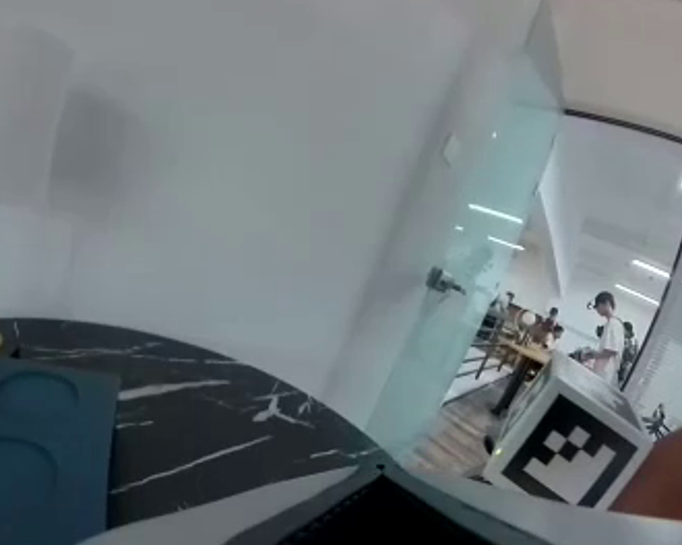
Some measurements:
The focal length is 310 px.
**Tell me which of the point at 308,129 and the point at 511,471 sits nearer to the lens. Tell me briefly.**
The point at 511,471 is nearer the lens.

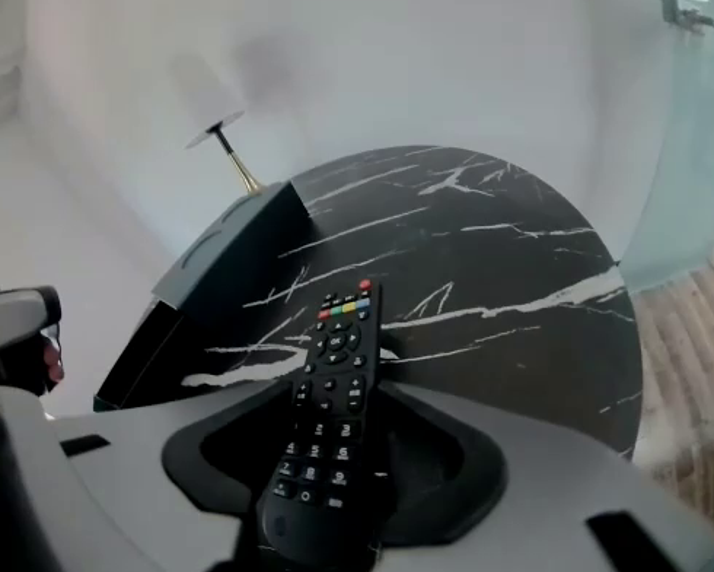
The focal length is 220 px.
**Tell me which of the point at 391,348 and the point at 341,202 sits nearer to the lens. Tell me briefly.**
The point at 391,348 is nearer the lens.

